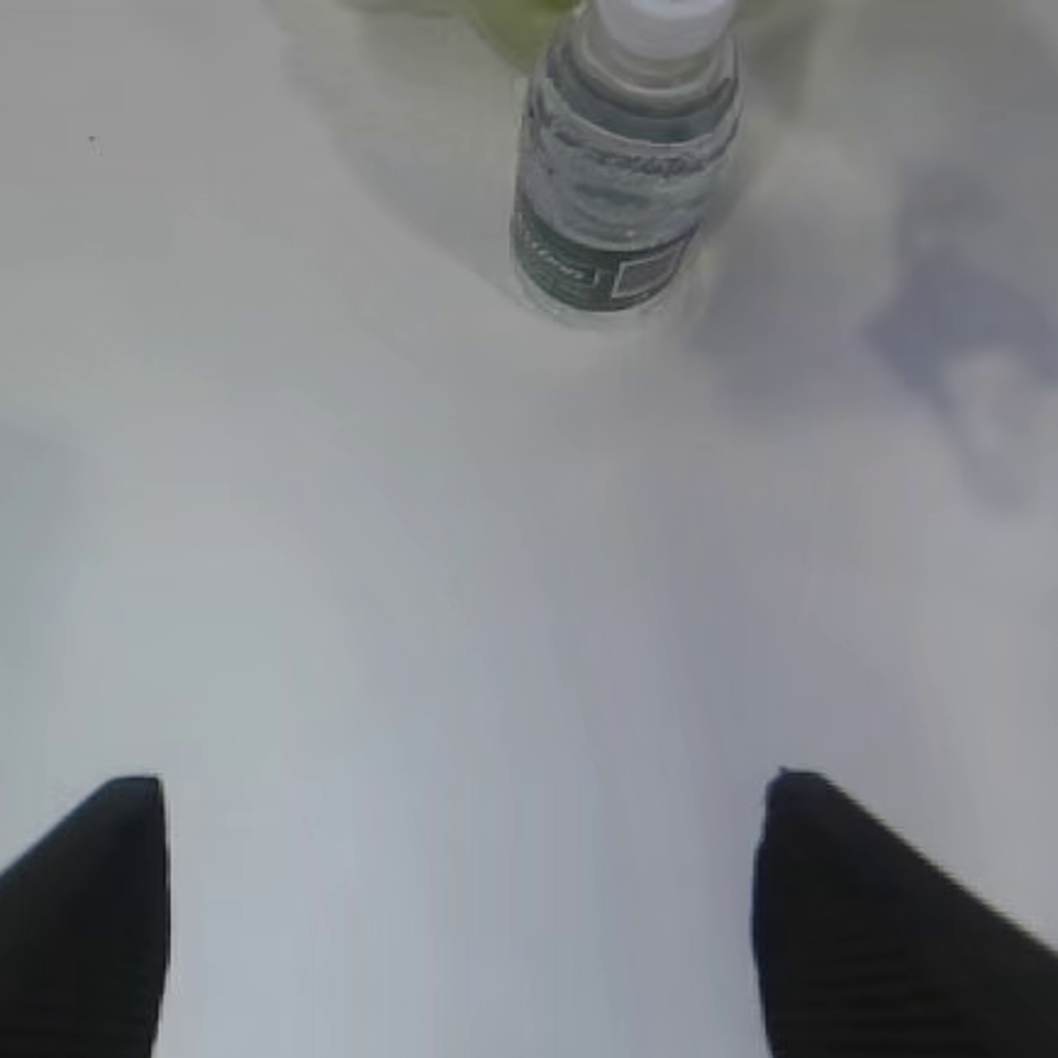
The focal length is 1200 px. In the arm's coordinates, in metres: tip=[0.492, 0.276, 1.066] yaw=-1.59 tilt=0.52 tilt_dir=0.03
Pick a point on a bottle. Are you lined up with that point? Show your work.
Bottle: at (635, 86)
Spot straight below the gripper: (470, 769)
Error right in the image ≈ 0.038 m
Error up in the image ≈ 0.165 m
Image right, in the arm's axes = (cos(yaw), sin(yaw)) = (cos(-1.59), sin(-1.59)) = (-0.019, -1.000)
Image up, in the arm's axes = (-sin(yaw), cos(yaw)) = (1.000, -0.019)
Move = error right × image right + error up × image up = 0.038 × (-0.019, -1.000) + 0.165 × (1.000, -0.019) = (0.164, -0.041) m
Target = tip + move = (0.492, 0.276) + (0.164, -0.041) = (0.656, 0.235) m
Distance to move = √(0.164² + (-0.041)²) = 0.169 m
Lined up (within 0.02 m)? 0.169 ≥ 0.02, so no
